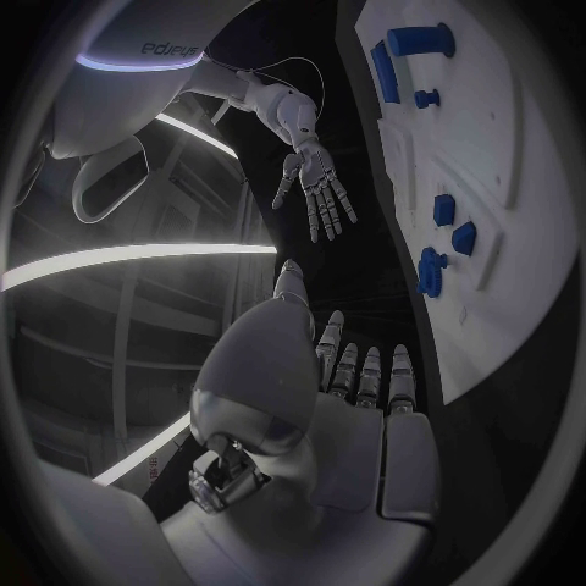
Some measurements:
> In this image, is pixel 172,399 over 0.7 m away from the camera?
Yes.
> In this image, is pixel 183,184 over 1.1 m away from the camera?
Yes.
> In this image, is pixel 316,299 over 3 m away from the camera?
No.
